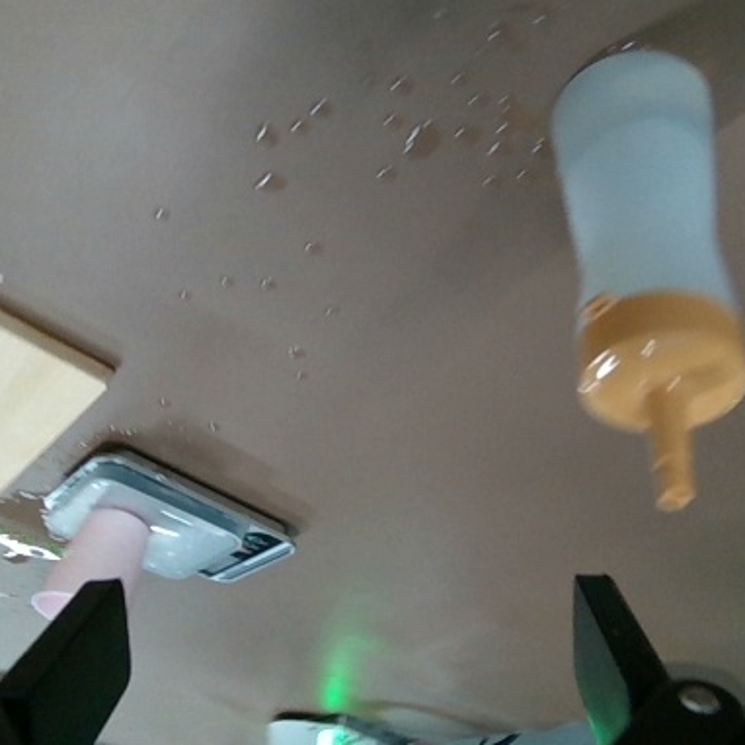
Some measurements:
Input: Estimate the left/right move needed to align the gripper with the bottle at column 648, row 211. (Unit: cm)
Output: About 10.2 centimeters to the right.
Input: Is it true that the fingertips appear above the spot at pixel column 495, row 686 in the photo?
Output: Yes.
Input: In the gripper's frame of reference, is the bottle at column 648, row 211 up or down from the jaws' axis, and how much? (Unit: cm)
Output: It's 8.3 centimeters up in the gripper's frame.
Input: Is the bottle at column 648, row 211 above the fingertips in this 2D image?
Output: Yes.
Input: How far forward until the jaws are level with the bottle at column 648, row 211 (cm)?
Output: Around 12.1 centimeters to go.
